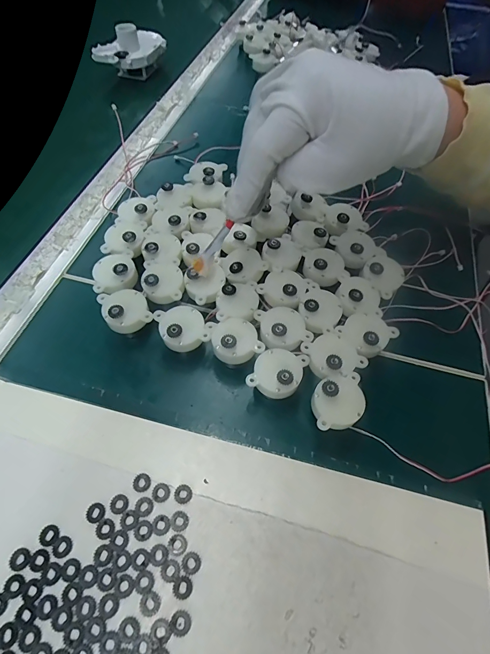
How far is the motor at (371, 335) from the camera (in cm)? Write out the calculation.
Edge pixels: (350, 315), (385, 348)
True size ≈ 3.6 cm
Apparent size = sqrt((385 - 350)^2 + (348 - 315)^2) = 48 px
Focal length ≈ 350 px
Distance = focal length * true size / apparent size = 350 * 3.6 / 48 = 26.2 cm
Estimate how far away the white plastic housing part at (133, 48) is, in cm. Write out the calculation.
Edge pixels: (92, 46), (145, 80)
True size ≈ 8.6 cm
Apparent size = sqrt((145 - 92)^2 + (80 - 46)^2) = 63 px
Distance = focal length * true size / apparent size = 350 * 8.6 / 63 = 47.8 cm
